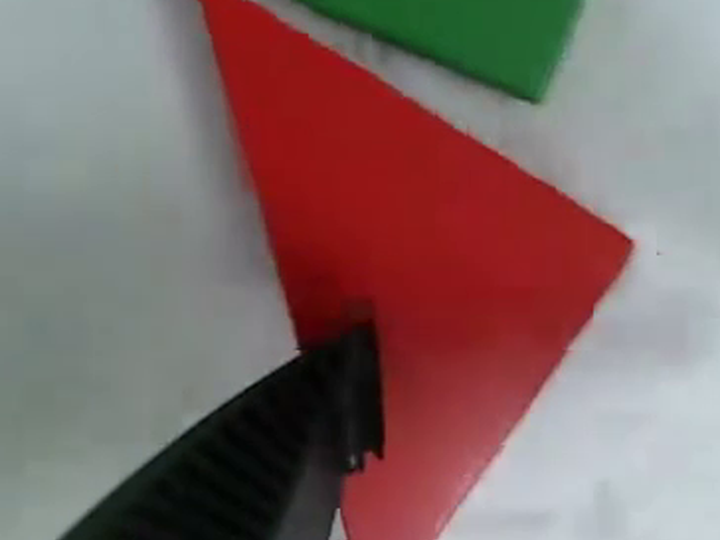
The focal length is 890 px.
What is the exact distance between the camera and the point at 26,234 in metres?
0.134

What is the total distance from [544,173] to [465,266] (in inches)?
0.74

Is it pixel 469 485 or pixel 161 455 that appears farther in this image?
pixel 469 485

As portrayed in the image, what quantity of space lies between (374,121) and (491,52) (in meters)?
0.019

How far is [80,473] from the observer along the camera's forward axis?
0.140 m

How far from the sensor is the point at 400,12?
0.401ft

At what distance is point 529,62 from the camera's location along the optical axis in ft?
0.403

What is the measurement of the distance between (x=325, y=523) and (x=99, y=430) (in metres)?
0.043

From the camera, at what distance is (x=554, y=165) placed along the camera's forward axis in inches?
5.21

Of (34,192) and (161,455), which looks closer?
(161,455)

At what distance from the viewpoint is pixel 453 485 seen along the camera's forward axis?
0.137 m

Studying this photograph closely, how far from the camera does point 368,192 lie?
0.422 ft

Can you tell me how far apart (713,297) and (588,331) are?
0.020 m

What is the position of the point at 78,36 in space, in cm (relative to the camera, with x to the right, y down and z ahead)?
(-4.0, -3.3, 12.8)

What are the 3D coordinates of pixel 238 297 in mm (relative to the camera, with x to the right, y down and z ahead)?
(-18, 4, 134)

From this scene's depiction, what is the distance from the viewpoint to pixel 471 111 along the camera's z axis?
0.131 m

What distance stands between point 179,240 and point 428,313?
0.038 meters

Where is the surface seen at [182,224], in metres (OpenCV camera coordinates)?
(-0.026, -0.007, 0.132)

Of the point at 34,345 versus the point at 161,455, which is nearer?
the point at 161,455

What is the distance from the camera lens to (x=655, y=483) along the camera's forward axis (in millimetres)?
141

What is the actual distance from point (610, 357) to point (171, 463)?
0.071 meters
